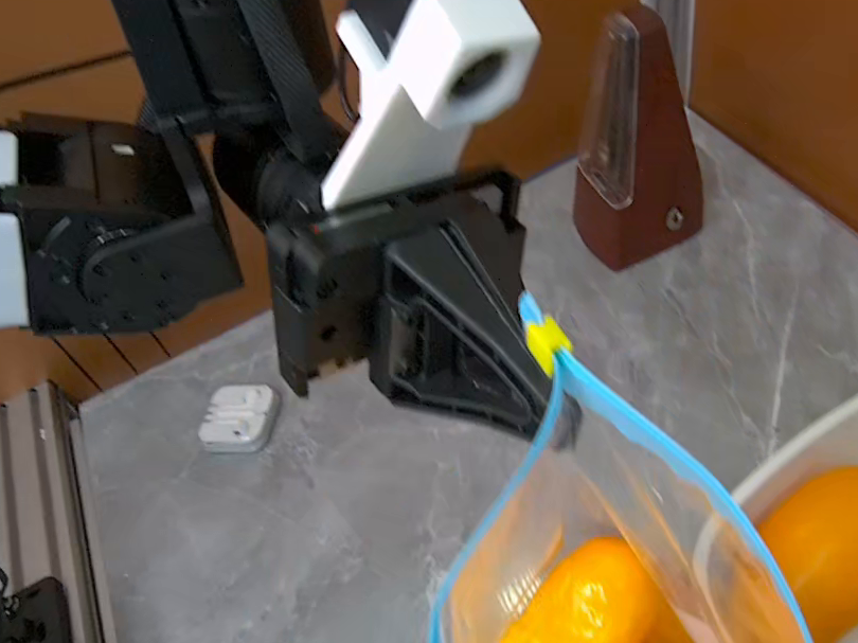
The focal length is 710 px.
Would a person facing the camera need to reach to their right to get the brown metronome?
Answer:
no
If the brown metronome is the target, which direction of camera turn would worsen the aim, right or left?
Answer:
left
